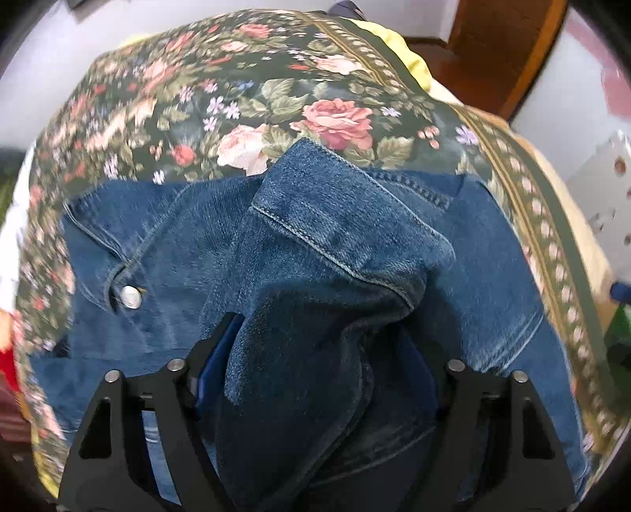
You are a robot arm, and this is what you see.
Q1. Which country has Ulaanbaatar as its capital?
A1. Mongolia

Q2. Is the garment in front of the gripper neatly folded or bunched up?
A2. Bunched up

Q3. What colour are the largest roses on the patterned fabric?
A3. Pink

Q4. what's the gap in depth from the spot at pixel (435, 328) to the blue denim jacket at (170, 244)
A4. 31 mm

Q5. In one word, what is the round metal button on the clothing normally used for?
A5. Fastening

